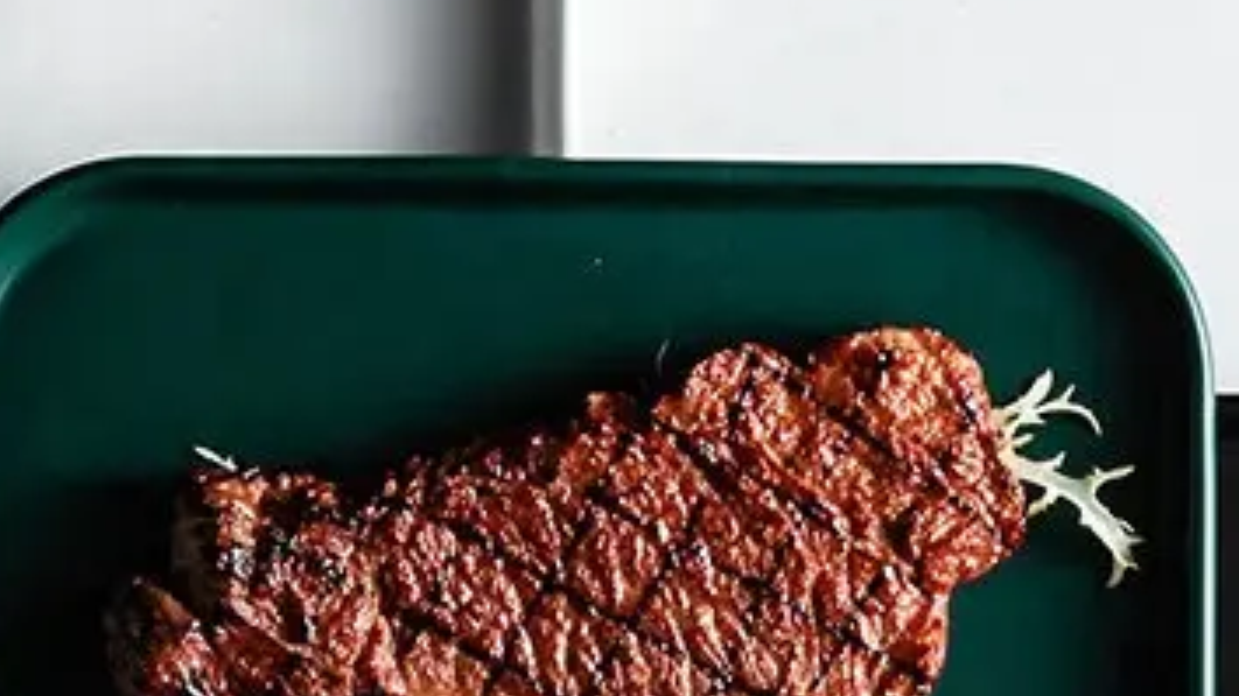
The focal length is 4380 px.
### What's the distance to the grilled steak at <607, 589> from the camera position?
68.5 centimeters

